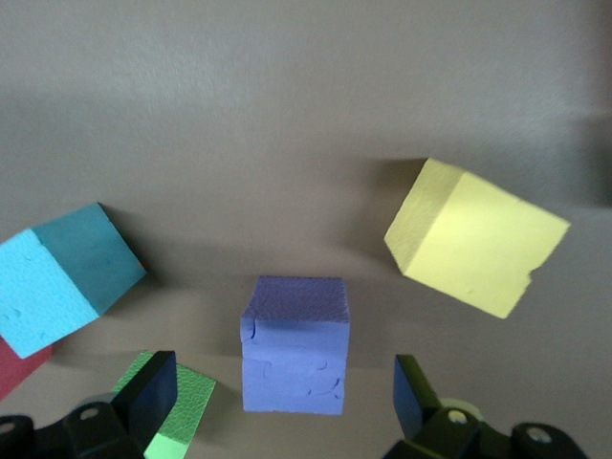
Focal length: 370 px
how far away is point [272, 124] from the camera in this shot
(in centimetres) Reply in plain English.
The camera is separated from point [272, 124] by 22.8 cm.

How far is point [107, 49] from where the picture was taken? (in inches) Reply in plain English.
The camera sees point [107, 49] at a depth of 8.6 in.

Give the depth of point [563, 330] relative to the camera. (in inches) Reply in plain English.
The camera is separated from point [563, 330] by 10.4 in.

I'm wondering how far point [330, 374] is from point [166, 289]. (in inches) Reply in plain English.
The 3D distance between point [166, 289] and point [330, 374] comes to 5.2 in.

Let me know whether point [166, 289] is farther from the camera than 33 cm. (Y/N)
N.

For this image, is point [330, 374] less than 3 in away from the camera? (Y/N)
N.

